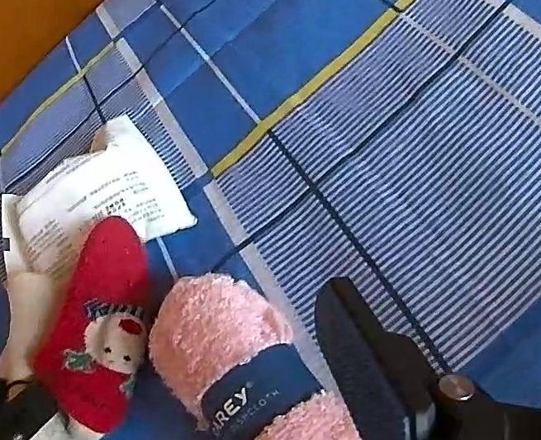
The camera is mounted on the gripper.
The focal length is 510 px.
What's the z-distance of the pink towel roll located at <272, 418> from the camera? [mm] Answer in a sentence. The pink towel roll located at <272, 418> sits 163 mm from the camera.
Does the surface at <148, 296> appear closer to the camera than the surface at <279, 4> in this picture? Yes
How far away from the viewer does the surface at <331, 9> sit? [mm] Answer in a sentence. The distance between the camera and the surface at <331, 9> comes out to 267 mm.
Estimate the camera's range to the surface at <98, 175>. [mm] Answer in a sentence. The distance between the lens and the surface at <98, 175> is 251 mm.
What's the camera's distance to the surface at <394, 346>? [mm] Answer in a sentence. The camera depth at the surface at <394, 346> is 93 mm.
Which one is more in the foreground, the surface at <372, 164> or the surface at <265, 427>? Answer in a sentence. Out of the surface at <372, 164> and the surface at <265, 427>, closest to the camera is the surface at <265, 427>.
What distance is there between the pink towel roll located at <272, 418> and the surface at <394, 346>? [mm] Answer in a sentence. Measured point to point, the pink towel roll located at <272, 418> and the surface at <394, 346> are 85 mm apart.
